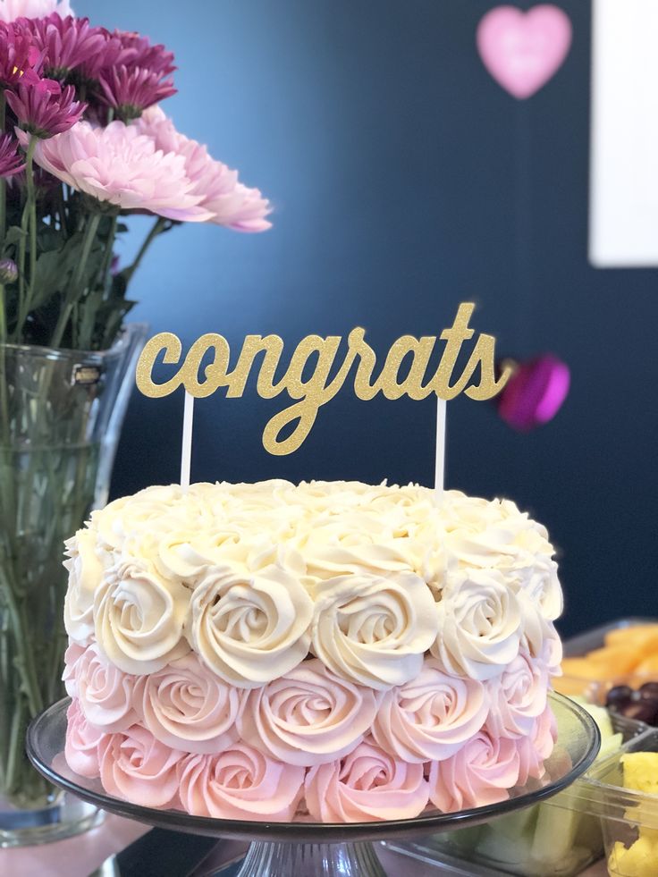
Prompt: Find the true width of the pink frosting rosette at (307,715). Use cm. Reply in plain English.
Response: For the pink frosting rosette at (307,715), the width is 5.9 cm.

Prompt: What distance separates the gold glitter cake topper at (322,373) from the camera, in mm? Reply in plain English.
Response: From the lens, the gold glitter cake topper at (322,373) is about 750 mm away.

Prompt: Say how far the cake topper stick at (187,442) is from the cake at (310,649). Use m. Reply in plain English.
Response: The cake at (310,649) lies at a distance from the cake topper stick at (187,442) of about 0.141 m.

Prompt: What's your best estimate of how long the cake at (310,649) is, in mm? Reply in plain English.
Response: The physical length of the cake at (310,649) comes to roughly 214 mm.

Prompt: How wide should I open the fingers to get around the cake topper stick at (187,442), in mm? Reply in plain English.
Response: The width of the cake topper stick at (187,442) is 4 mm.

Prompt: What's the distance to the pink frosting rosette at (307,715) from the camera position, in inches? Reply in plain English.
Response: In this image, the depth of the pink frosting rosette at (307,715) is roughly 25.7 in.

